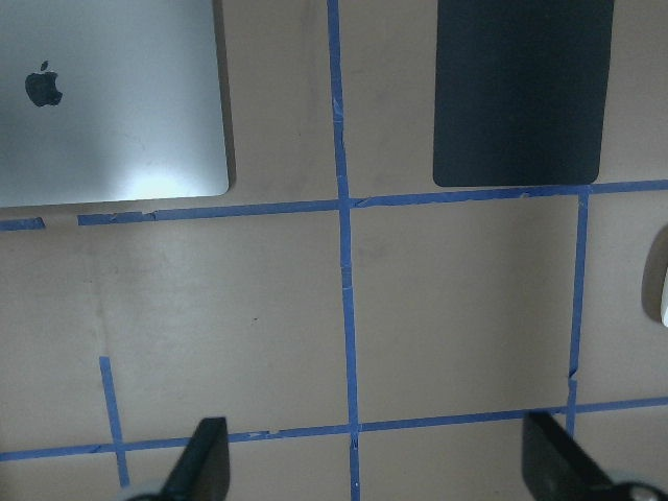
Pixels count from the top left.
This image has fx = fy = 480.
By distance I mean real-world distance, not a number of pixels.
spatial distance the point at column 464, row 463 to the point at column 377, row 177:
32.5 cm
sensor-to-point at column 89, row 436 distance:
48.7 cm
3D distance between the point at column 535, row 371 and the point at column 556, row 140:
23.6 cm
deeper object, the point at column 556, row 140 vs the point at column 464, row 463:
The point at column 464, row 463
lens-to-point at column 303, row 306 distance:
47.5 cm
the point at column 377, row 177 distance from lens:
45.3 cm
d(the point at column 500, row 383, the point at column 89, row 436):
42.5 cm
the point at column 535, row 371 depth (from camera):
50.8 cm
